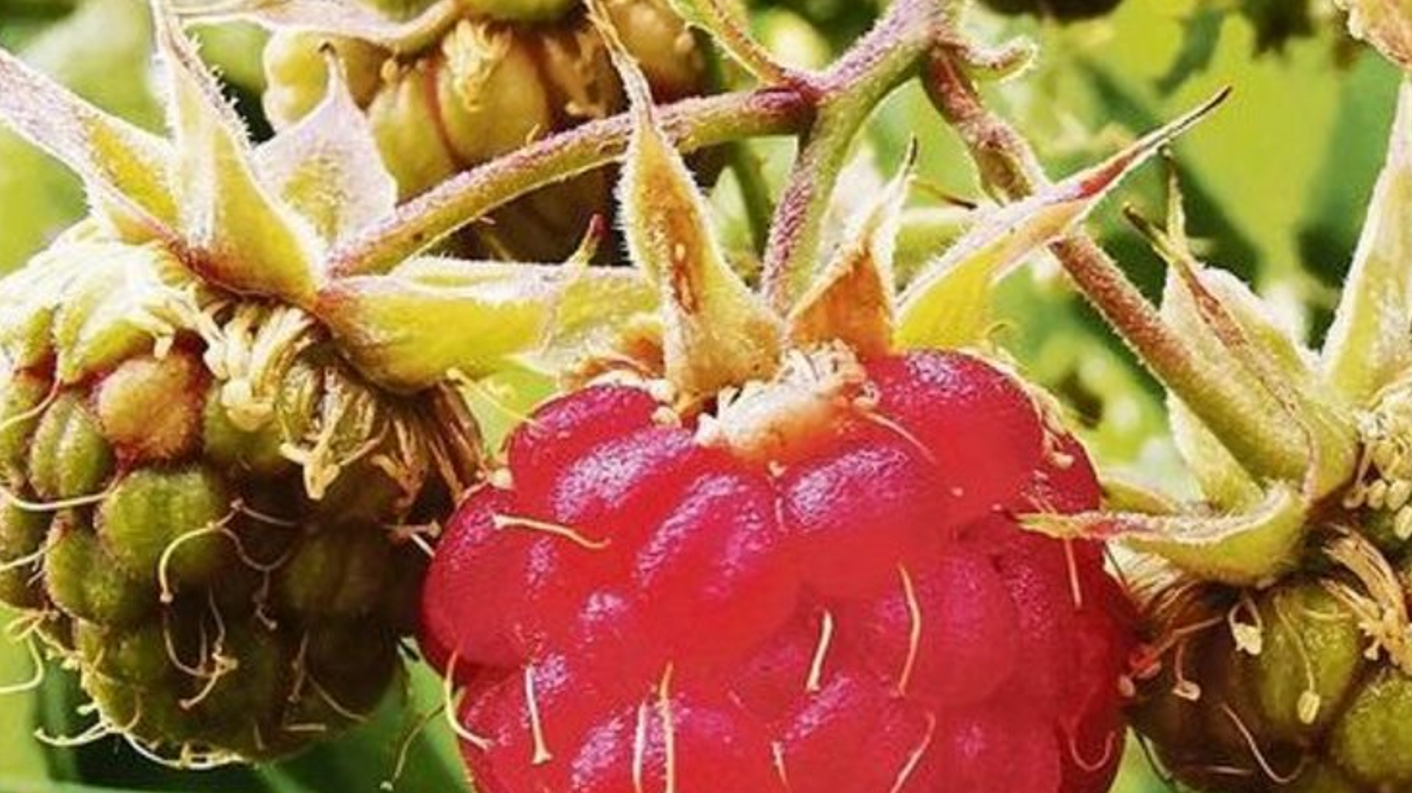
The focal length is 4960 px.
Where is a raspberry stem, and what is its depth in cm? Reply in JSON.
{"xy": [1121, 298], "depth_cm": 14.1}
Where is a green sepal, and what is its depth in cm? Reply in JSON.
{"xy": [222, 164], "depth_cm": 14.4}
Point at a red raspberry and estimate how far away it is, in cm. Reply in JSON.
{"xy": [787, 714], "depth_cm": 13.6}
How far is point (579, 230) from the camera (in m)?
0.161
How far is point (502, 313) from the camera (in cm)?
14.3
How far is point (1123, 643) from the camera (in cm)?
14.3
